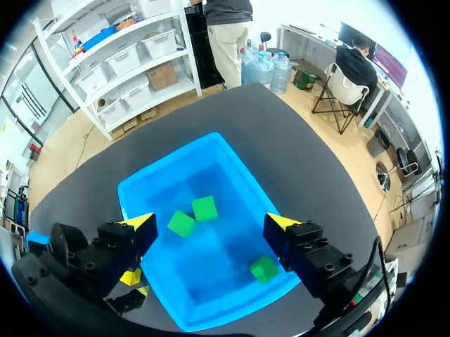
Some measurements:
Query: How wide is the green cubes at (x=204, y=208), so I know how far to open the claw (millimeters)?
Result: I'd put it at 31 millimeters.
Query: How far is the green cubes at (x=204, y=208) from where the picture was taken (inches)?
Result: Roughly 7.7 inches.
